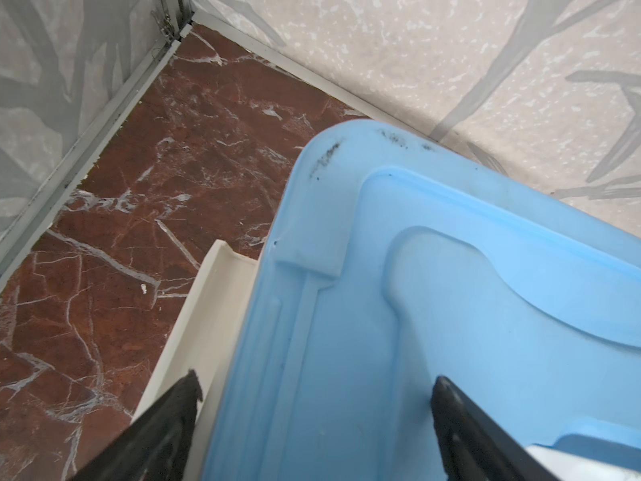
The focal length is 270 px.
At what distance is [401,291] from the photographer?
0.109m

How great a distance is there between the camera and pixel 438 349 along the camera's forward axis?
0.107 meters

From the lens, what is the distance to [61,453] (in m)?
0.205

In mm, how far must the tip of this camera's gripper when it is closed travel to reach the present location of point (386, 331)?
34

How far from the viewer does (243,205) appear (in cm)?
28.9

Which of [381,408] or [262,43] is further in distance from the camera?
[262,43]

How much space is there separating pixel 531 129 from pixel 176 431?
45.0cm

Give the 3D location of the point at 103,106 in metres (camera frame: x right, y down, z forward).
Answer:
(-0.266, -0.153, 0.322)

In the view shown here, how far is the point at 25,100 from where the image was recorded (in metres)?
0.240

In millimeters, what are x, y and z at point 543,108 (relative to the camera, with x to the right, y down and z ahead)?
(260, -145, 321)

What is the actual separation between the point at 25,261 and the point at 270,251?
0.275 meters

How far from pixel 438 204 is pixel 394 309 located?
0.170 ft

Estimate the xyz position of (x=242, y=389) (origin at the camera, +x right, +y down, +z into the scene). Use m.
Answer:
(-0.022, 0.039, 0.076)

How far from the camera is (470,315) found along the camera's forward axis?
0.382 feet

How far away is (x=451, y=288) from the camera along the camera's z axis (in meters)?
0.117

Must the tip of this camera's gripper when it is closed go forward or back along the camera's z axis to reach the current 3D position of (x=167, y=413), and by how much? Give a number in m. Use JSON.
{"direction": "back", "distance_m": 0.018}

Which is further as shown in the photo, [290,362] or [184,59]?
[184,59]

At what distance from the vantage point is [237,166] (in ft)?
0.977

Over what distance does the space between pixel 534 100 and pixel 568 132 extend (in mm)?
66

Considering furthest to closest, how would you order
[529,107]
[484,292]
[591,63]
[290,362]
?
[529,107] > [591,63] > [484,292] > [290,362]

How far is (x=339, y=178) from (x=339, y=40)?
30.4cm

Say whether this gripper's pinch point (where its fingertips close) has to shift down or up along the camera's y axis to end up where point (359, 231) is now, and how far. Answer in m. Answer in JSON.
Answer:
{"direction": "up", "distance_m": 0.054}

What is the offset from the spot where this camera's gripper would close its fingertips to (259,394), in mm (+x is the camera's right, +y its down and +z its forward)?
(-14, -9, -17)

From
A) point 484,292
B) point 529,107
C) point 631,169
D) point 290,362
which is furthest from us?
point 631,169

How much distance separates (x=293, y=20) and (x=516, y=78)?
0.874ft

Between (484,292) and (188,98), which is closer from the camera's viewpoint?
(484,292)

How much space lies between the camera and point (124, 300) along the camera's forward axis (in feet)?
0.786
